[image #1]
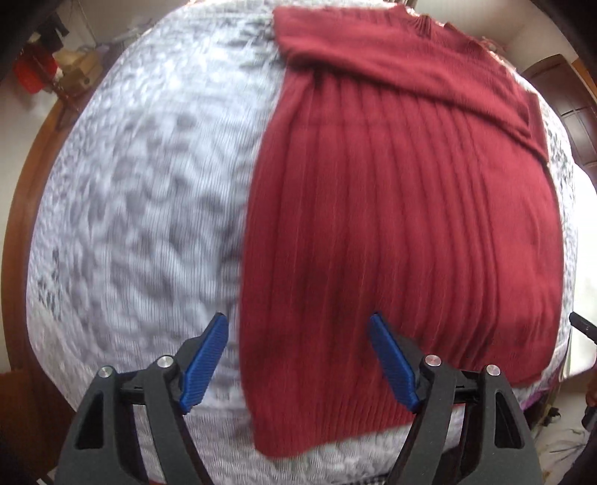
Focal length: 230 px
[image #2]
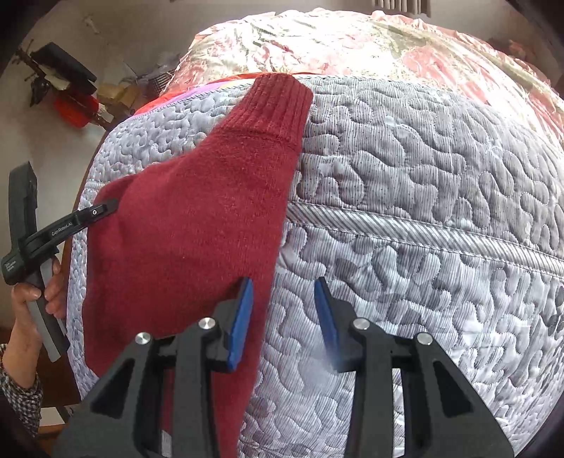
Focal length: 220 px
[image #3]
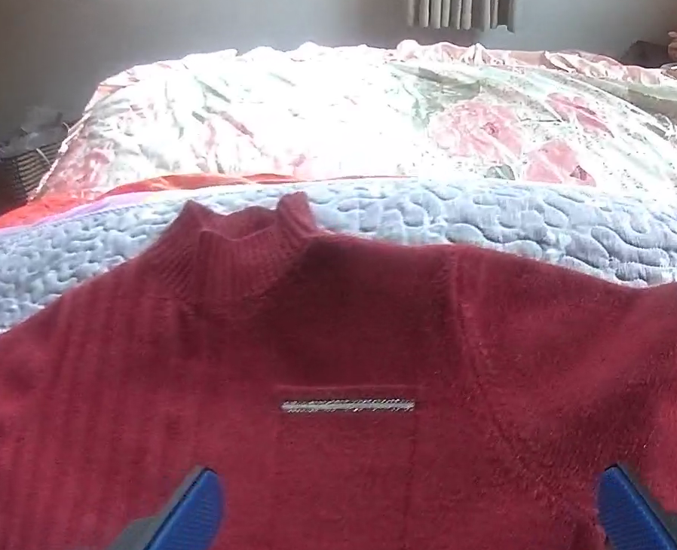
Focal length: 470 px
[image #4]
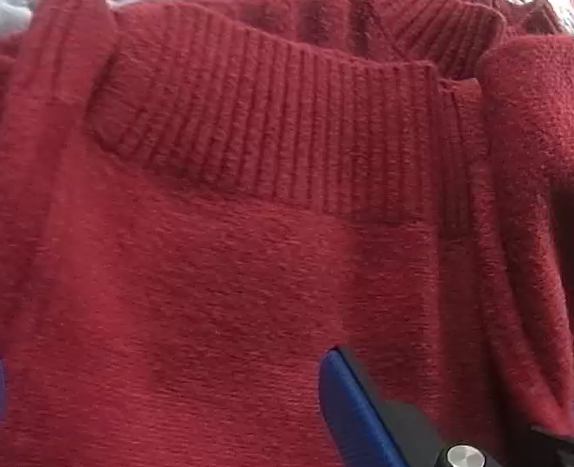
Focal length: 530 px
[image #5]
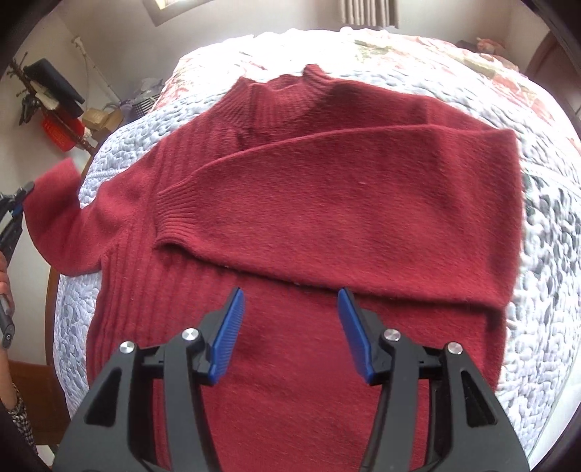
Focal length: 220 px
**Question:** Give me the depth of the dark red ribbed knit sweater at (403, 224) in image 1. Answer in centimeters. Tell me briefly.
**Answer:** Close to 15.1 cm.

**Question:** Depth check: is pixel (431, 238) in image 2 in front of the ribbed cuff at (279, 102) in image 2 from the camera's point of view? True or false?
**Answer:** True.

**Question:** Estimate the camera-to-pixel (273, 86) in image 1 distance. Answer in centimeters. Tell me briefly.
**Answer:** 17.5 cm.

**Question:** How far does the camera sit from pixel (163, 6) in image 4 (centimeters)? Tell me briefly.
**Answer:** It's roughly 18.7 cm from the lens.

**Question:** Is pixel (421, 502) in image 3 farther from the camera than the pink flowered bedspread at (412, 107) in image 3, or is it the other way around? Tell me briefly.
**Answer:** The pink flowered bedspread at (412, 107) in image 3 sits farther back.

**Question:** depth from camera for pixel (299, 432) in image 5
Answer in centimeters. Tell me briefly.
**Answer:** Approximately 15.2 cm.

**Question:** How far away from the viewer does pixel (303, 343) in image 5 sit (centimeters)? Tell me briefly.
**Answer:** It's about 18.1 cm away.

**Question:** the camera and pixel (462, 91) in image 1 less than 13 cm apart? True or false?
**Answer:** False.

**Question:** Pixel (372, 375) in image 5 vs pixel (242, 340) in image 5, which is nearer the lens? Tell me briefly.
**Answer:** Pixel (372, 375) in image 5 sits closer.

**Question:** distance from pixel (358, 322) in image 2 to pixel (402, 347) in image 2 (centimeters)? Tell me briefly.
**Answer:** Close to 2.2 cm.

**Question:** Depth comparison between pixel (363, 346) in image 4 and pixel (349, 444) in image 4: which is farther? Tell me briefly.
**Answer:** Pixel (363, 346) in image 4 is more distant.

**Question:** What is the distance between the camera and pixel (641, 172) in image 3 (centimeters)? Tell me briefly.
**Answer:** About 70.8 cm from the camera.

